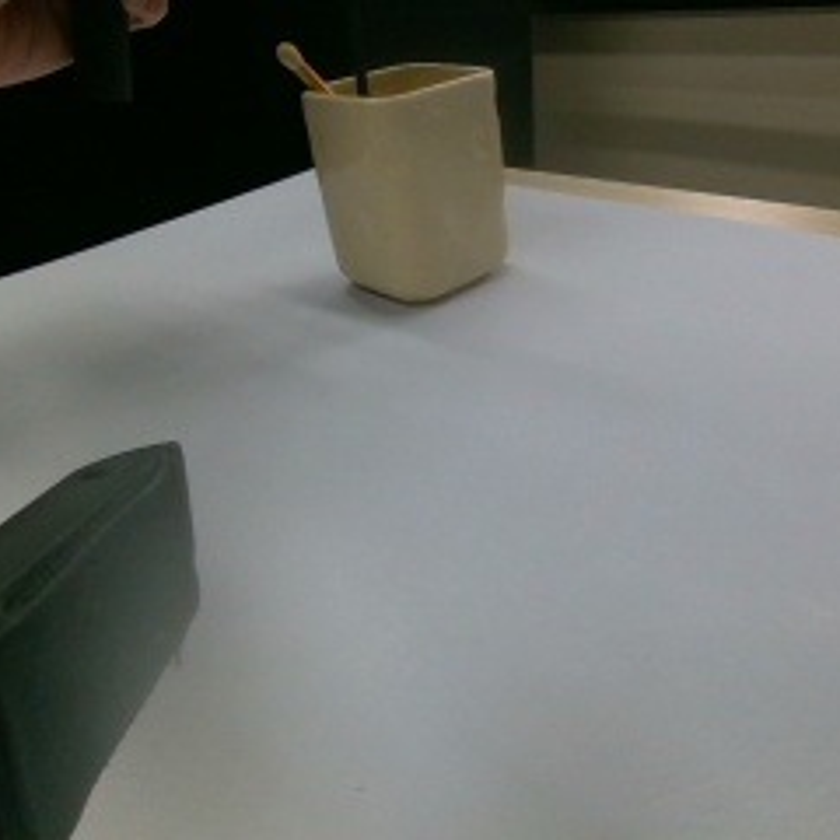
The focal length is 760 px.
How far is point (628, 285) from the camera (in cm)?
41.1
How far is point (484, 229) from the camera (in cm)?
41.9
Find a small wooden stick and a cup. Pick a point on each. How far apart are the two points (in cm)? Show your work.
Small wooden stick: pixel (288, 54), depth: about 39.2 cm
Cup: pixel (407, 141), depth: about 36.8 cm
Gap in the image plane: about 8.4 cm
Depth gap = 39.2 - 36.8 = 2.4 cm
Total distance = sqrt(gap in the image plane^2 + depth gap^2) = sqrt(8.4^2 + 2.4^2) = 8.7 cm
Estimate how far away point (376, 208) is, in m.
0.390
